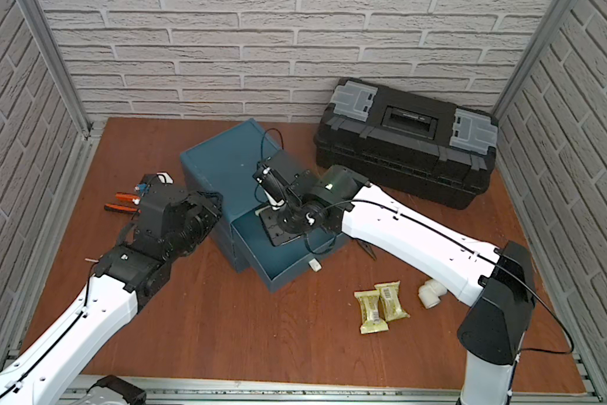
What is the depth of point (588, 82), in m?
0.89
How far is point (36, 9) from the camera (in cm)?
96.9
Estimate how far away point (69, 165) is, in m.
1.19
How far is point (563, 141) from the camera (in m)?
0.96
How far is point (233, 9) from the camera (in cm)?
99.3
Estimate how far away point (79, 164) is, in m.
1.18
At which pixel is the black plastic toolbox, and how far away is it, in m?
(412, 142), 0.970 m
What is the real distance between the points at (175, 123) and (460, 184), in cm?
78.2
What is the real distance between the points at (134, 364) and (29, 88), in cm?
66.0
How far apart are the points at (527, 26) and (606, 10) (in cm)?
18.4
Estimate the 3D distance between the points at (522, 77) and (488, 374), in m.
0.82
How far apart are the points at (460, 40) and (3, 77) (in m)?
1.05
